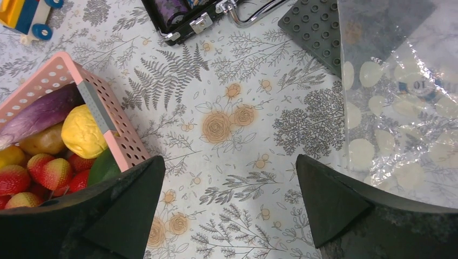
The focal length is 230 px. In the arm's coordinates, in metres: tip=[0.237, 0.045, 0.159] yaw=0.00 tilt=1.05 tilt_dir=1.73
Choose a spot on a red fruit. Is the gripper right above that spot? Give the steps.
Red fruit: at (14, 178)
Spot straight below the gripper: (263, 164)
Offset right in the image ≈ -0.299 m
Offset up in the image ≈ -0.017 m
Image right, in the arm's axes = (cos(yaw), sin(yaw)) = (cos(0.00), sin(0.00)) = (1.000, 0.000)
Image up, in the arm's axes = (-sin(yaw), cos(yaw)) = (0.000, 1.000)
Move = offset right * image right + offset up * image up = -0.299 * (1.000, 0.000) + (-0.017) * (0.000, 1.000) = (-0.299, -0.017) m
New position = tip + move = (0.237, 0.045) + (-0.299, -0.017) = (-0.062, 0.028) m
Length of the move = sqrt((-0.299)^2 + (-0.017)^2) = 0.299 m
Lined up (within 0.02 m)? 0.299 >= 0.02, so no
